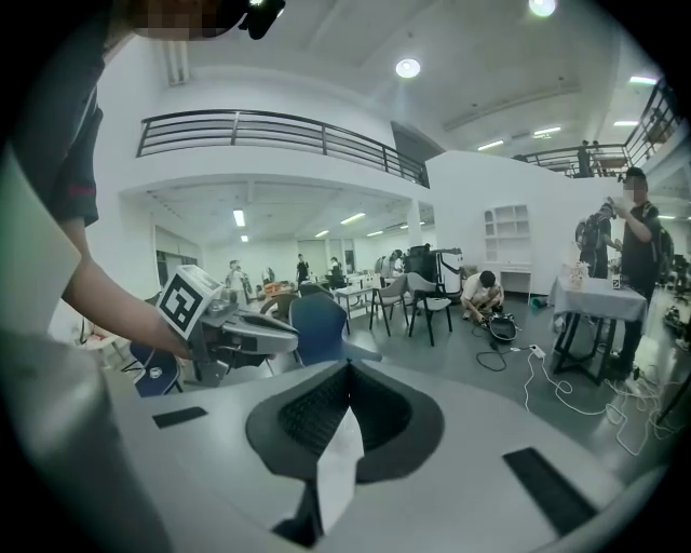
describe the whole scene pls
A gripper with dark textured fingers is in the foreground, and on the left someone's arm is beside another device carrying a black and white marker cube. Behind them is a large white room with chairs, tables, a person crouched on the floor and people standing by a cloth-covered table on the right. White cables run across the grey floor, and upper levels with railings overlook the room.

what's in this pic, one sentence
A fisheye view from a gripper in a busy white indoor workspace, with people, tables and chairs beyond the dark gripper fingers.

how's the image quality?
It's a bit soft with a greenish tint and strong fisheye distortion, and the corners are black.

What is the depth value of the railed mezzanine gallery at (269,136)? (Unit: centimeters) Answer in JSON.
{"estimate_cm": 234}

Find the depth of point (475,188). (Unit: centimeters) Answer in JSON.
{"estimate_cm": 340}

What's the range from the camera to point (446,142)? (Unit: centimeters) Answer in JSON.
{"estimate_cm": 561}

